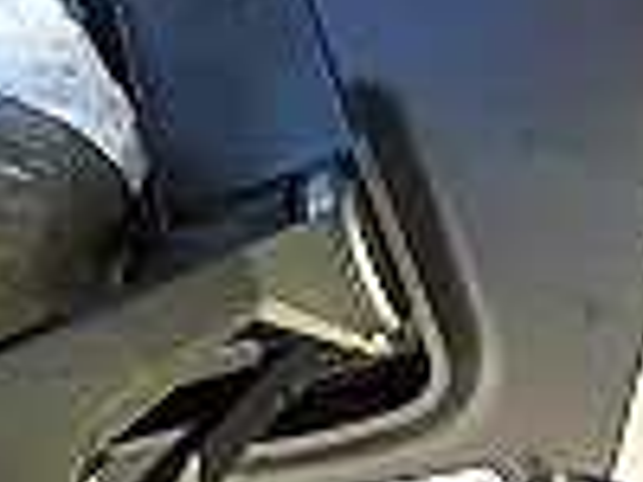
When you look at this picture and think about how far things are from the camera, which would you say is nearer, the point at (556, 408) or the point at (86, 356)?
Answer:
The point at (86, 356).
Are the camera and the point at (41, 54) separated by more than 7 inches? Yes or no?
Answer:
Yes.
How far do you reckon the point at (41, 54) is from the point at (99, 183), in inches?
Answer:
3.4 inches.
